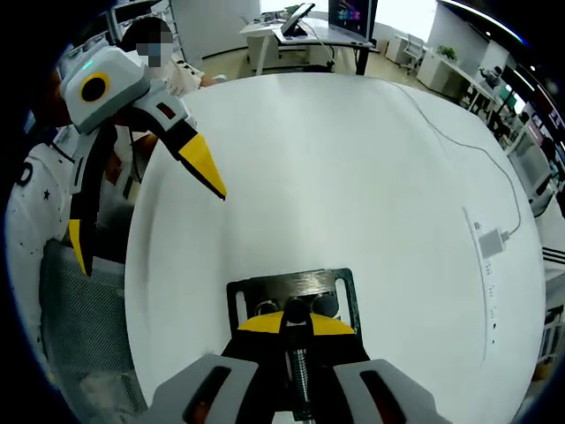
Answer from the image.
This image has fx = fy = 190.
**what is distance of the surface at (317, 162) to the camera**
25.6 centimeters

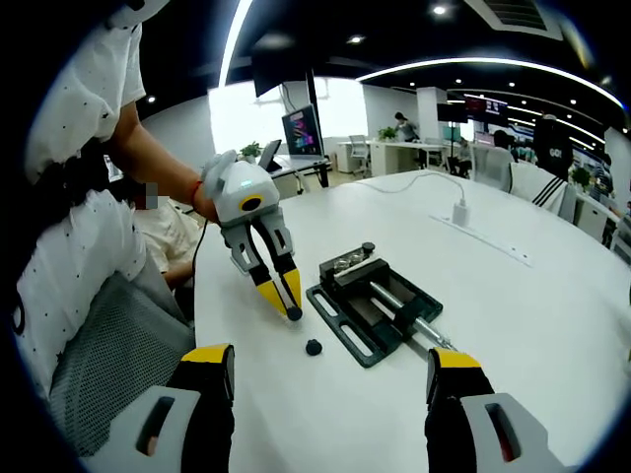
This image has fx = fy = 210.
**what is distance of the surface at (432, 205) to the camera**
56.8 centimeters

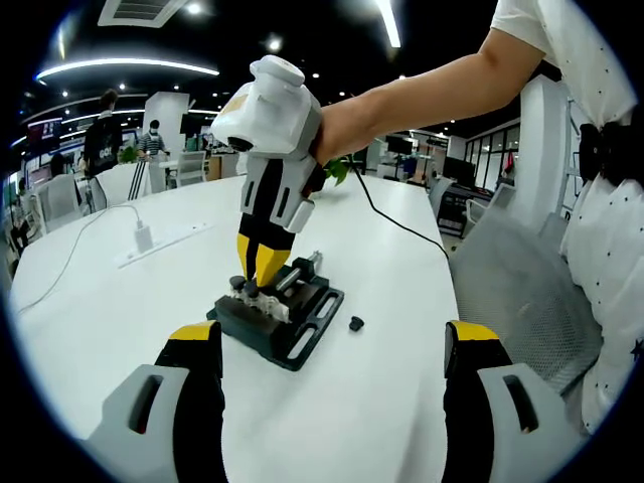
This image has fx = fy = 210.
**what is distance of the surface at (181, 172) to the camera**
243.8 centimeters

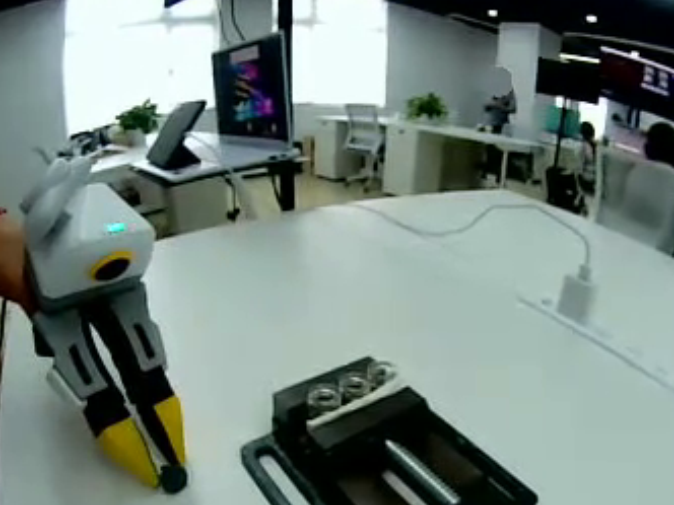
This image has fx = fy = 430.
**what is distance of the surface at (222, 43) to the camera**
397.9 centimeters

